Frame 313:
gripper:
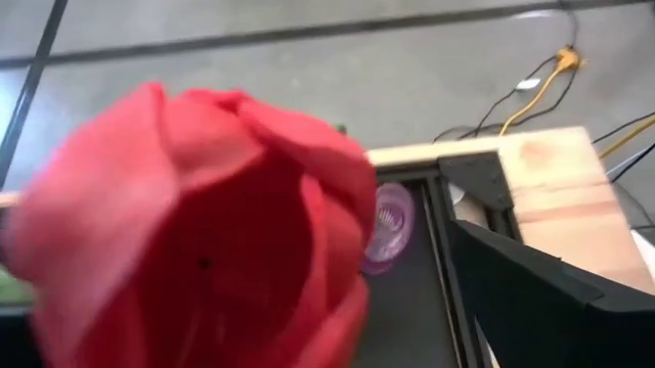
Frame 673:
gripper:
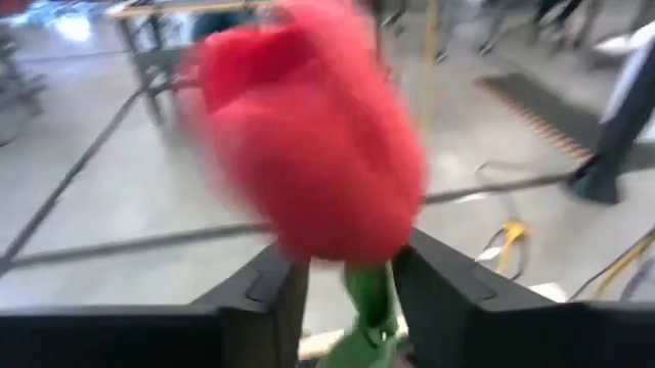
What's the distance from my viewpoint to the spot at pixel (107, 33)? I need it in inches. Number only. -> 202.5
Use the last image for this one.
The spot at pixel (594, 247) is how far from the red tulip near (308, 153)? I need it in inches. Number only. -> 73.3
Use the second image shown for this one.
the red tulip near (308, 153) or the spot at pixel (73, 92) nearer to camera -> red tulip near (308, 153)
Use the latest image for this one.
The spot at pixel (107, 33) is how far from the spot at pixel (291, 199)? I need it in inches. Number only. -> 257.2
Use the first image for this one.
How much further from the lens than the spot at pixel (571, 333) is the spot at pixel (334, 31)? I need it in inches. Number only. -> 58.3
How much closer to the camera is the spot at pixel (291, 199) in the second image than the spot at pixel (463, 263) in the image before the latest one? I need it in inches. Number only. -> 1.3
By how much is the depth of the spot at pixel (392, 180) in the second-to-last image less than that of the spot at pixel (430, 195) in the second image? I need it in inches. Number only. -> 58.1
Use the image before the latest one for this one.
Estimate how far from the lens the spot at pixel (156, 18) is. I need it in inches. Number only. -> 65.7
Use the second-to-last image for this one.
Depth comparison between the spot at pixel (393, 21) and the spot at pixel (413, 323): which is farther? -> spot at pixel (393, 21)
